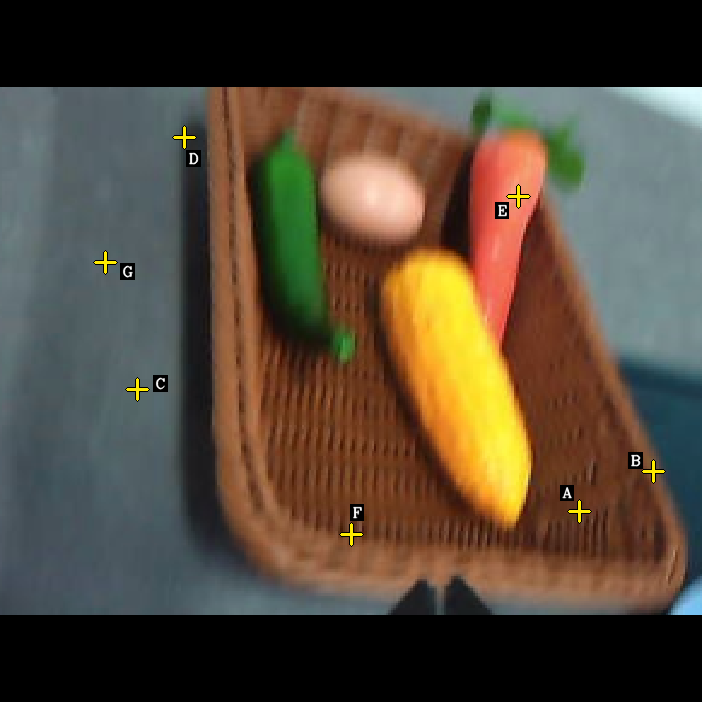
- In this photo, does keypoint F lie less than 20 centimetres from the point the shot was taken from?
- No.
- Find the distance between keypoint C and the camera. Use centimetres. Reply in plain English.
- The camera is 37.2 centimetres from keypoint C.
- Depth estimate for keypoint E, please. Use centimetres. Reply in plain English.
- 46.2 centimetres or so.
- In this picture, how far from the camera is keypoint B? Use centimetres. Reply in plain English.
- Its depth is about 37.2 centimetres.
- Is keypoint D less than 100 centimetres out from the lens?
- Yes.
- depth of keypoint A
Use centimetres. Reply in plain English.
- 38.4 centimetres, roughly.
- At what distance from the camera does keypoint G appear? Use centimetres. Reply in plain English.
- About 41.1 centimetres.
